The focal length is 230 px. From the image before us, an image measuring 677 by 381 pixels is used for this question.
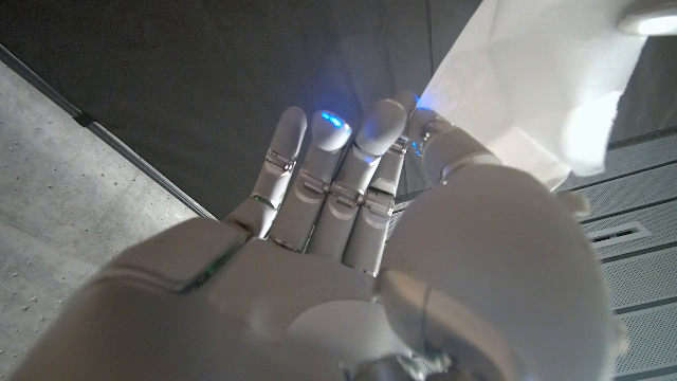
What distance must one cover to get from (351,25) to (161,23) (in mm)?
339

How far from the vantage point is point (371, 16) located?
0.43m

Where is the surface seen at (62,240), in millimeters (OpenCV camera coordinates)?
(-589, 82, 495)

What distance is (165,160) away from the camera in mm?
611

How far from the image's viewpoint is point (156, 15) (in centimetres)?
40.7

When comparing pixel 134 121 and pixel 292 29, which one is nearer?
pixel 292 29

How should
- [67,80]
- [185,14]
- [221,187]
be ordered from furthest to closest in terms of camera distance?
1. [221,187]
2. [67,80]
3. [185,14]

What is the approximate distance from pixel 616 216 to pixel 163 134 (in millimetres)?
2053

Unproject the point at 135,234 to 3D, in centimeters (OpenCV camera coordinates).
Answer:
(-56.8, 9.0, 64.6)

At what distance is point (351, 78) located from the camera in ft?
1.67

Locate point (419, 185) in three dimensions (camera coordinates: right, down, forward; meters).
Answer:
(0.246, -0.039, 0.752)

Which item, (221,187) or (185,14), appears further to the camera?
(221,187)

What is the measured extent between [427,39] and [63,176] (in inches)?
32.55

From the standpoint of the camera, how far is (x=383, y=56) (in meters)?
0.48

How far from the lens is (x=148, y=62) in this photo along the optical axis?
1.496 ft

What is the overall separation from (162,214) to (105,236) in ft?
0.56

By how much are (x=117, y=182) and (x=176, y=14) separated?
1.503ft

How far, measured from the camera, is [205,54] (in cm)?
45.4

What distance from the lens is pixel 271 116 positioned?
1.811ft

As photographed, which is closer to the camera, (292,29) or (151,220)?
(292,29)

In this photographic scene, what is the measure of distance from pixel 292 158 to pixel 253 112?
19.04 inches

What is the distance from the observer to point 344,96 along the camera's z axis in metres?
0.53

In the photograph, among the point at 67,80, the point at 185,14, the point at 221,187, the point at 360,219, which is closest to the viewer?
the point at 360,219
